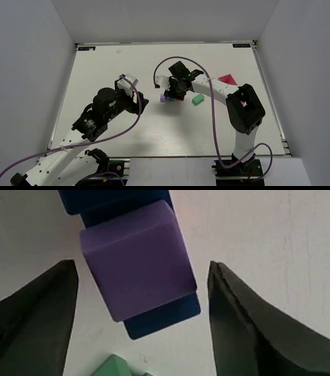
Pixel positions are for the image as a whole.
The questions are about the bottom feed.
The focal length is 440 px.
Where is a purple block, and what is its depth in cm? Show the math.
Position in the image: (136, 254)
Endpoints: (95, 279), (184, 244)
Apparent size = √((184 − 95)² + (279 − 244)²) = 96 px
Physical size ≈ 2.9 cm
Depth = focal length × physical size ÷ apparent size = 440 × 2.9 ÷ 96 = 13.3 cm
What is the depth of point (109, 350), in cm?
22.4
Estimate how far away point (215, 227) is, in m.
0.208
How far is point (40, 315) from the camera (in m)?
0.103
